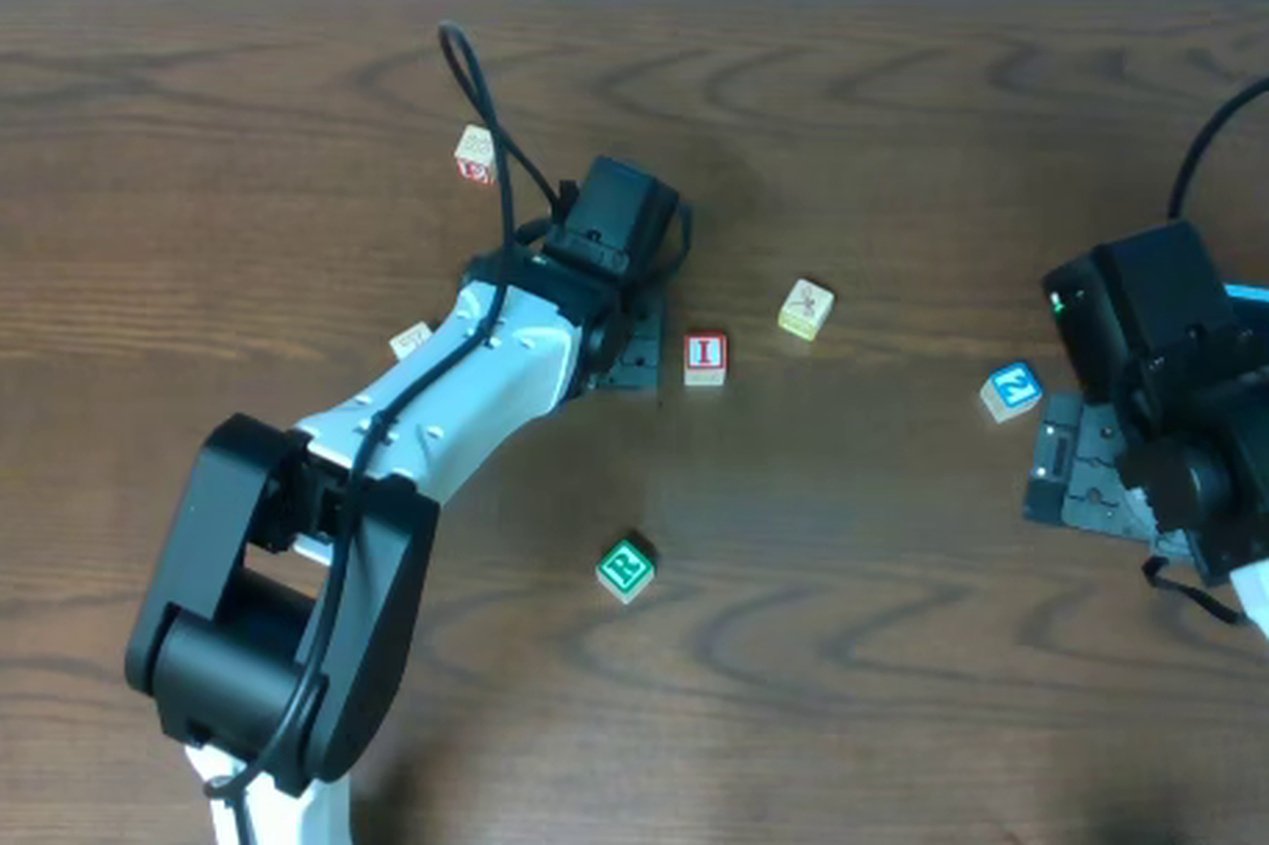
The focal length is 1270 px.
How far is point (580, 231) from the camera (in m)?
0.717
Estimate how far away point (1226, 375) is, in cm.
48.6
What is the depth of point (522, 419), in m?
0.627
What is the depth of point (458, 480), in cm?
57.2
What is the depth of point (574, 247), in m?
0.717
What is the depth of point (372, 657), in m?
0.488
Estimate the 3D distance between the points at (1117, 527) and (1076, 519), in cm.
1.9
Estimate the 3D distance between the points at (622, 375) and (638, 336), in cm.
2.8
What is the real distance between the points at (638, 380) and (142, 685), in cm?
41.1
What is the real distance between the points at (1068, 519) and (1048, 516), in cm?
2.9
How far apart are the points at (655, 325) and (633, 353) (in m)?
0.024
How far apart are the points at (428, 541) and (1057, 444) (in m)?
0.324
